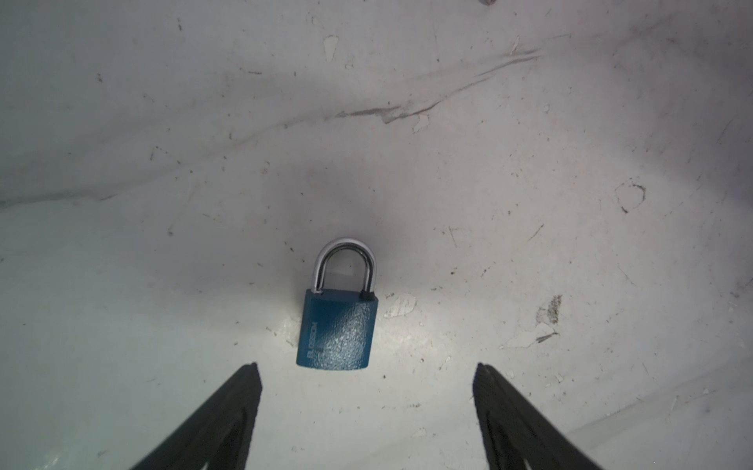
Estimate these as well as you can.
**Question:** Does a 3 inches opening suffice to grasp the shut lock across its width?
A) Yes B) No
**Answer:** A

